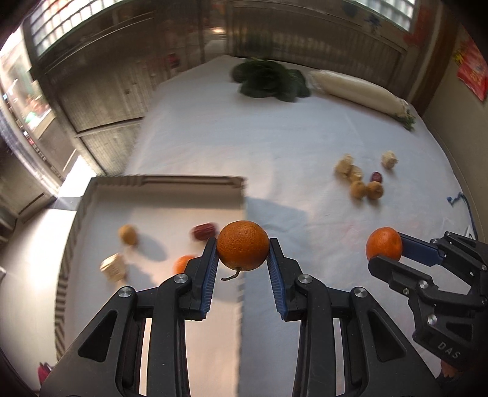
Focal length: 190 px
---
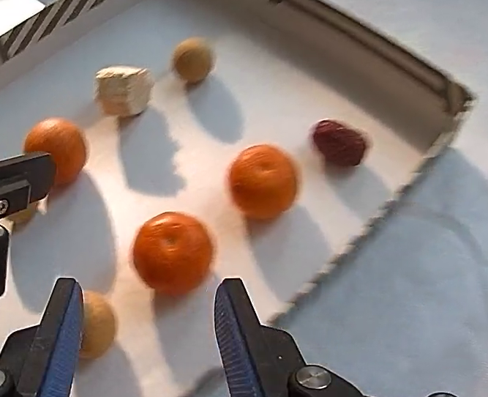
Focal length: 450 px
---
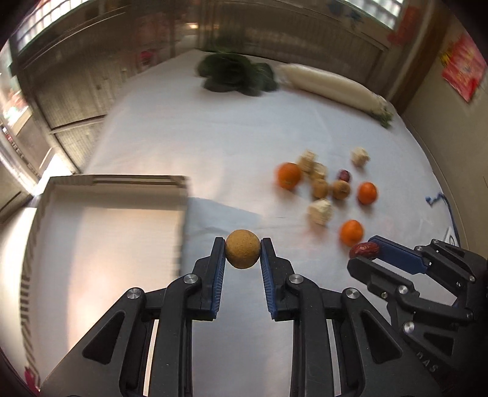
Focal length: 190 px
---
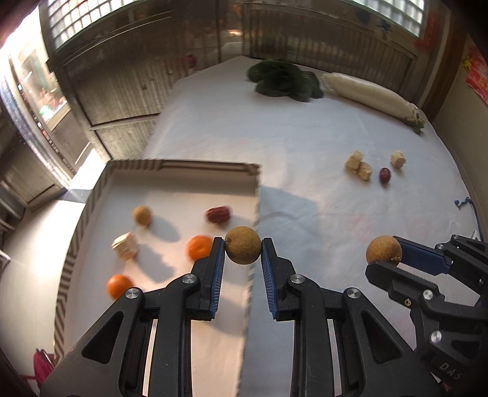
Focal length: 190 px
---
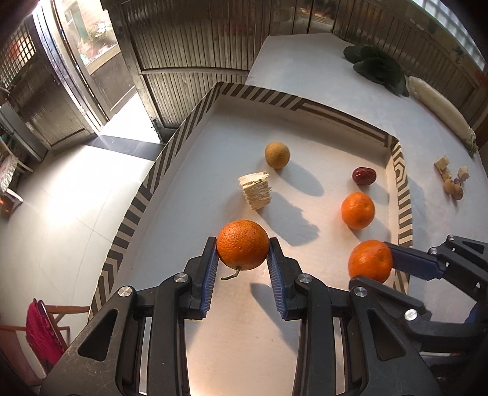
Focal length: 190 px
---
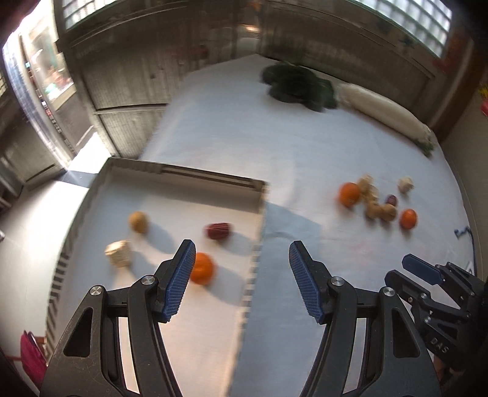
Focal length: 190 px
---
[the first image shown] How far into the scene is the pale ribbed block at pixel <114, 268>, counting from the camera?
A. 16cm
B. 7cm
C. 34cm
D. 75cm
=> A
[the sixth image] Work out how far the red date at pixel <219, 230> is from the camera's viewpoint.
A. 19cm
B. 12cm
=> A
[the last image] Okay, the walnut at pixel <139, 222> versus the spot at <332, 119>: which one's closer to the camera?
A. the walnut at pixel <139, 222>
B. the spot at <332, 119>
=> A
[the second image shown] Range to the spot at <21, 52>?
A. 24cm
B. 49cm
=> A
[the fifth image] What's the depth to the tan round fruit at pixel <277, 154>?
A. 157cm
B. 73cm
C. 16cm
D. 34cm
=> C
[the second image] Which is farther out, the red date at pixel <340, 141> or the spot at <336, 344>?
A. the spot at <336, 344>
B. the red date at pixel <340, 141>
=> B
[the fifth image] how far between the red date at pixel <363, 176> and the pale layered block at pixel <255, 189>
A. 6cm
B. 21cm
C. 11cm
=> C
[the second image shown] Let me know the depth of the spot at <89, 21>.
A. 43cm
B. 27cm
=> B
